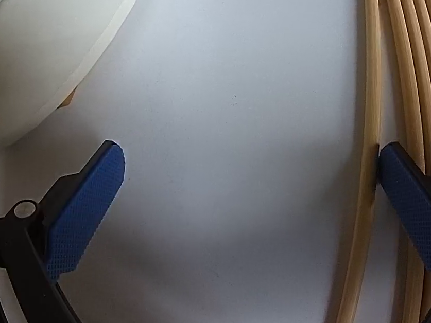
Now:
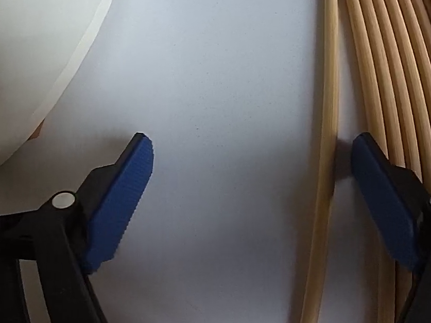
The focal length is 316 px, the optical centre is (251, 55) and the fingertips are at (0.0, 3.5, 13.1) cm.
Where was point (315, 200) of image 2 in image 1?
[358, 193]
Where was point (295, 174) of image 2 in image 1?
[336, 163]
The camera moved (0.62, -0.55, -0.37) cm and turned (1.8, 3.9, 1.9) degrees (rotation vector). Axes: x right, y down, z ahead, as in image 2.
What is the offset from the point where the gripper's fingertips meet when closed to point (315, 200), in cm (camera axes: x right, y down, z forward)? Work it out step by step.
Same point in image 1: (358, 193)
Lens distortion: too large to triangulate
Depth by eye: about 11.2 cm
Right of the camera: about 2.5 cm
Down from the camera: about 5.7 cm
From the fingertips = (right, down, depth) - fingertips = (2.5, 5.7, 11.2) - (0.0, 3.5, 13.1) = (2.5, 2.2, -1.9) cm
Is that point where the fingertips would close? maybe
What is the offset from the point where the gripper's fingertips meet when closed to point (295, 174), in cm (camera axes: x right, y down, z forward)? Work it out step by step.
Same point in image 1: (336, 163)
Lens distortion: too large to triangulate
Depth by eye: about 11.7 cm
Right of the camera: about 1.7 cm
Down from the camera: about 4.7 cm
From the fingertips = (right, down, depth) - fingertips = (1.7, 4.7, 11.7) - (0.0, 3.5, 13.1) = (1.7, 1.2, -1.4) cm
Is that point where the fingertips would close? yes
